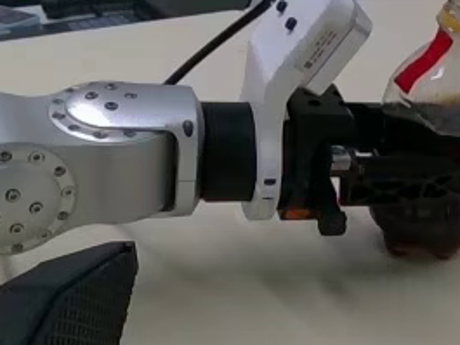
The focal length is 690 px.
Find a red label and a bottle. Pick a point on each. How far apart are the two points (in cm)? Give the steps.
Red label: pixel (440, 45), depth ≈ 32.1 cm
Bottle: pixel (455, 89), depth ≈ 32.0 cm
Gap across the image ≈ 2.2 cm
Depth gap = 32.1 − 32.0 = 0.1 cm
Total distance = √(gap across the image² + depth gap²) = √(2.2² + 0.1²) = 2.2 cm
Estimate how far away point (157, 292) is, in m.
0.37
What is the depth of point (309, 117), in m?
0.31
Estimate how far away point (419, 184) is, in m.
0.34
